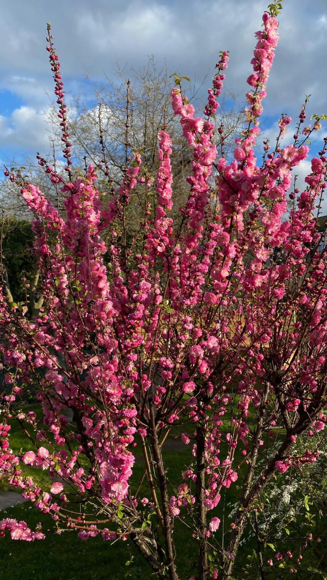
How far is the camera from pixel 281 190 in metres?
2.61

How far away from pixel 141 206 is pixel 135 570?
4.05m

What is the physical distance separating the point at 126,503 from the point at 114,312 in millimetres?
1768

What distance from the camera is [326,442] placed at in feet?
16.9

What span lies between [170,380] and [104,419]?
0.60 m

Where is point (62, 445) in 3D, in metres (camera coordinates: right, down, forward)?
(-0.93, 1.45, 3.60)

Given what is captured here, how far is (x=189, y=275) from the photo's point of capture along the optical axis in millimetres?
3189

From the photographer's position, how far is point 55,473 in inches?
135

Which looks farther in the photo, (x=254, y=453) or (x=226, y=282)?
(x=254, y=453)

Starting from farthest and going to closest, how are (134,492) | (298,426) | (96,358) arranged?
(134,492), (298,426), (96,358)

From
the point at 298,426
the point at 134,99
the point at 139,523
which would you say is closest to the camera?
the point at 298,426

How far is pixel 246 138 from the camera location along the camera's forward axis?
103 inches

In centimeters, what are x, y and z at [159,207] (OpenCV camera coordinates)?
(-3, -63, 296)

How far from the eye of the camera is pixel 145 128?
14.2 meters

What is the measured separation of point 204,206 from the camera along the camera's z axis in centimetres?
299

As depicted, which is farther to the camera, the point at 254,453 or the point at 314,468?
the point at 314,468

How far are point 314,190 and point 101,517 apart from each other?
7035 millimetres

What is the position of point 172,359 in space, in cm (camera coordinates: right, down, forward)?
(8, 61, 341)

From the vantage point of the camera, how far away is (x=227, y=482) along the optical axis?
13.3 feet

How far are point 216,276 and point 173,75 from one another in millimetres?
1377

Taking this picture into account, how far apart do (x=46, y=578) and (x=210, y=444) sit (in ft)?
12.0

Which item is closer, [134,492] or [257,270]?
[257,270]

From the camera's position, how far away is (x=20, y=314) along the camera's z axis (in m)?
4.05
